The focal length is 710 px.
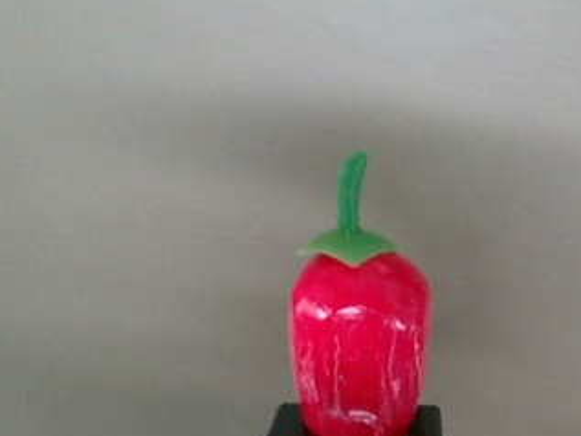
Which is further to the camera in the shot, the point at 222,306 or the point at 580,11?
the point at 222,306

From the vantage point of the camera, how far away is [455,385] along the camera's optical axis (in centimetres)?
33.3

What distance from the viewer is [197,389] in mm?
352

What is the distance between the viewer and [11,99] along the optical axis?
32.8 cm

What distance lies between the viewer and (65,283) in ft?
1.137

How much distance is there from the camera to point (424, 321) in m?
0.157

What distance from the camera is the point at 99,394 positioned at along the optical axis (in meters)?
0.359

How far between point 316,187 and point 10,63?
142 millimetres

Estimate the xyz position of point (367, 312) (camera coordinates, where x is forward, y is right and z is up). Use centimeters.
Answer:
(14.8, 1.6, -1.9)

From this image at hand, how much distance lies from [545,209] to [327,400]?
0.194 m

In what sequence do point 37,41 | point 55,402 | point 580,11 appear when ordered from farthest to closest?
point 55,402
point 37,41
point 580,11

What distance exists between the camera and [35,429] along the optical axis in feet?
1.208

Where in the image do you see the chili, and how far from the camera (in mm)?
[354, 321], 148 mm

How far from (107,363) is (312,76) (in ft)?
0.548

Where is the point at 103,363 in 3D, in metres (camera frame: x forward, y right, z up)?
(0.355, -0.086, -0.068)

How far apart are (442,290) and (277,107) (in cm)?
11.1

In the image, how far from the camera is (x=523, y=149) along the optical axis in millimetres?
301

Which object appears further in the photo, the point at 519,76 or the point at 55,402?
the point at 55,402
